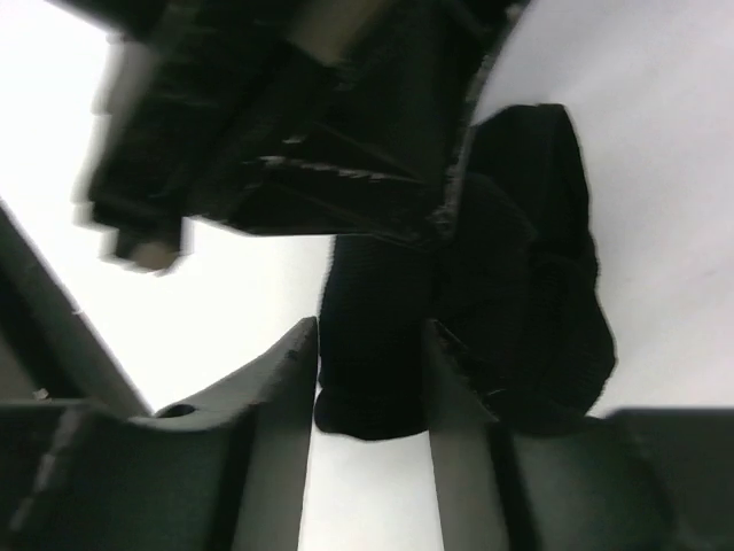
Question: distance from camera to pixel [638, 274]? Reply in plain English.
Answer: Around 16.8 cm.

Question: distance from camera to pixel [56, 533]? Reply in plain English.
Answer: Around 2.8 cm.

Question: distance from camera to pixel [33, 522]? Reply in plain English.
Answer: Around 2.8 cm.

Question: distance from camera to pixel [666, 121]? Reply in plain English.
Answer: Around 16.3 cm.

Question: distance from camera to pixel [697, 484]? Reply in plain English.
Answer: Around 2.9 cm.

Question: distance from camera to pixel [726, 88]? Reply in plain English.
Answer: Around 15.9 cm.

